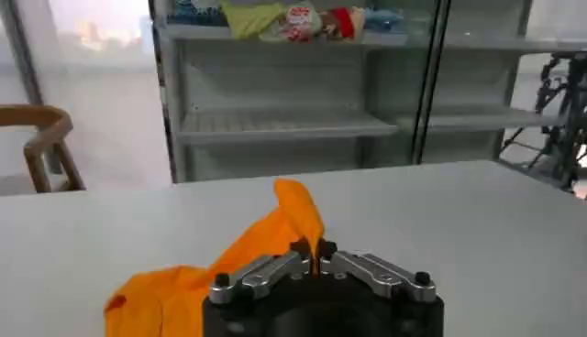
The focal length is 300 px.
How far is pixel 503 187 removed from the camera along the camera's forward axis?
61.8cm

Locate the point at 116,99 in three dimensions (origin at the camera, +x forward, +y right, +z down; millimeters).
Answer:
(1531, -909, -372)

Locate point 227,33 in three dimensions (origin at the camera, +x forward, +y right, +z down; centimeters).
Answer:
(101.3, -22.4, -46.7)

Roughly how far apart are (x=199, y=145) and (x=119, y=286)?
1179mm

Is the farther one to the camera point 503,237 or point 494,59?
point 494,59

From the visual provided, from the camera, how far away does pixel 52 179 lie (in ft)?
4.301

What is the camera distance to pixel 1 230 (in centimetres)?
43.4

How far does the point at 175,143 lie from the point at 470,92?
162.3cm

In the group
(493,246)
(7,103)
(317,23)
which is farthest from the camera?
(7,103)

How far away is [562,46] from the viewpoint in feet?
4.913

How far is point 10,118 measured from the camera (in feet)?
4.211

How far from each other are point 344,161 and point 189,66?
36.15 inches

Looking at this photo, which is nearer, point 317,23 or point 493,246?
point 493,246

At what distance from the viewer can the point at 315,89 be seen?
152.1 centimetres

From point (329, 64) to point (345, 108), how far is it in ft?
0.777

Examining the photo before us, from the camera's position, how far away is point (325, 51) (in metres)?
1.463

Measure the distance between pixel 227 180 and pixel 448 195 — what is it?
432mm

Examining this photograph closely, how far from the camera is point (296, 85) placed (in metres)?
1.492

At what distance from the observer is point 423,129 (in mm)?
1215

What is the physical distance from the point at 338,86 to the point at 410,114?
17.38 inches

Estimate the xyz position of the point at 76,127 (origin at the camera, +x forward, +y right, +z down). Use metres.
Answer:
(1.543, -1.120, -0.230)

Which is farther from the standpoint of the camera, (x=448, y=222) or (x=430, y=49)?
(x=430, y=49)

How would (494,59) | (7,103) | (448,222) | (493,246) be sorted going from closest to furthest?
(493,246) → (448,222) → (7,103) → (494,59)
